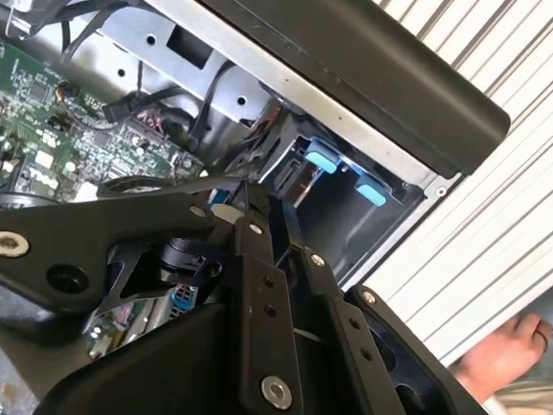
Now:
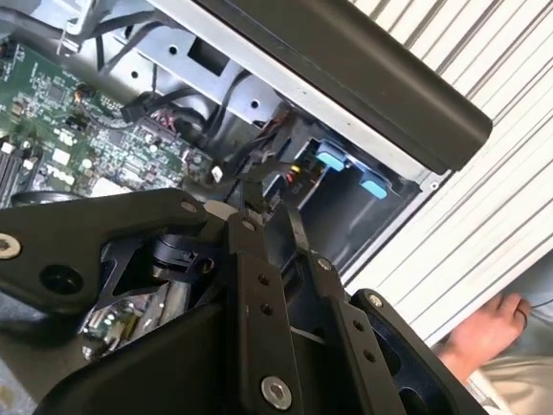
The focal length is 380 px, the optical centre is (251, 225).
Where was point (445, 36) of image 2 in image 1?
[456, 33]
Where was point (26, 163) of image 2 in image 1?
[6, 165]
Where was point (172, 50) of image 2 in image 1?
[150, 39]
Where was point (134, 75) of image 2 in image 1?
[121, 73]
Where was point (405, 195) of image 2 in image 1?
[408, 202]
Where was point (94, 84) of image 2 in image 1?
[77, 82]
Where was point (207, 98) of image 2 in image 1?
[195, 97]
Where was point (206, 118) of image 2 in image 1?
[195, 118]
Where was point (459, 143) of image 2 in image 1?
[472, 143]
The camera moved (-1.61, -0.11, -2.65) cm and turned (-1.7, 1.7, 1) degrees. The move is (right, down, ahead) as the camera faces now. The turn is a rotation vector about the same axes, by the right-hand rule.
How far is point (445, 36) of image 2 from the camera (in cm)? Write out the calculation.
In image 1: (456, 33)
Lens distortion: small
With the camera's turn undone = (456, 33) rotated by (1.7, -1.7, -1) degrees = (441, 18)
Parallax in y = 18 - 36 = -18 px
Pixels from centre = 18 - 225 = -207 px
Depth = (focal length * move down - pixels from centre * move ahead) / parallax = (380 * (-0.11) - (-207) * (-2.65)) / (-18) = (-41.8 - 548.55) / (-18) = -590.35 / (-18) = 32.8 cm
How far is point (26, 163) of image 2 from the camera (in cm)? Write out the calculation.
In image 1: (6, 165)
Lens distortion: small
With the camera's turn undone = (6, 165) rotated by (1.7, -1.7, -1) degrees = (-13, 157)
Parallax in x = -13 - 26 = -39 px
Pixels from centre = -13 - 251 = -264 px
Depth = (focal length * move right - pixels from centre * move ahead) / parallax = (380 * (-1.61) - (-264) * (-2.65)) / (-39) = (-611.8 - 699.6) / (-39) = -1311.4 / (-39) = 33.6 cm
